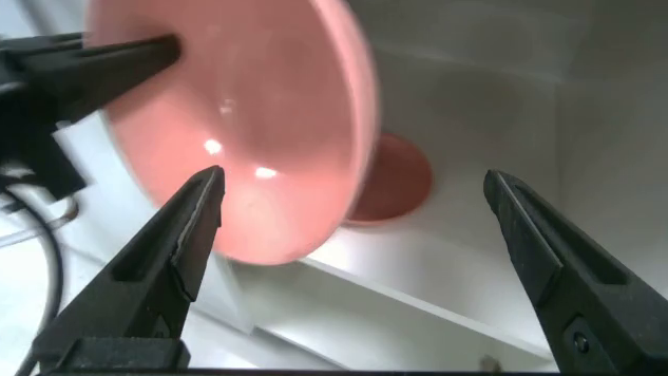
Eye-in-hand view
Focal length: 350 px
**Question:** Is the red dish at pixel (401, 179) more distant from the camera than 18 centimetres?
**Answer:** Yes.

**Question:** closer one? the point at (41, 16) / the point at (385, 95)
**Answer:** The point at (41, 16).

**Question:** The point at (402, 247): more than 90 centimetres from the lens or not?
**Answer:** No.

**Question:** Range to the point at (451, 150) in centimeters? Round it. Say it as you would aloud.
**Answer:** Forty-seven centimetres.

